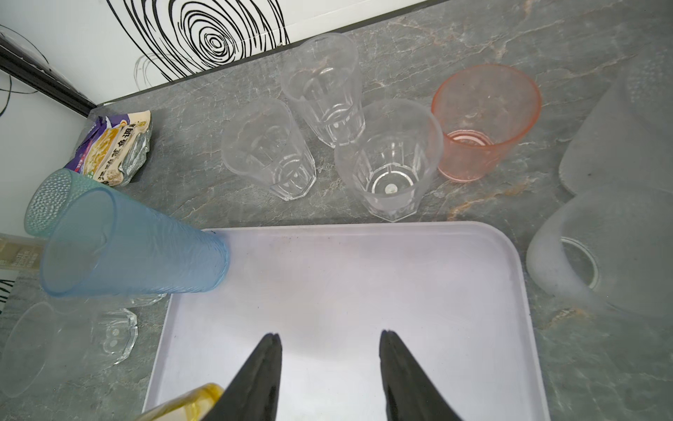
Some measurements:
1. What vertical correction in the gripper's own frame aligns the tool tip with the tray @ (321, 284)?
Down: 4 inches.
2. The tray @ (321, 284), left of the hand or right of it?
Left.
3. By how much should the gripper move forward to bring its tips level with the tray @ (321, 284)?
5 inches.
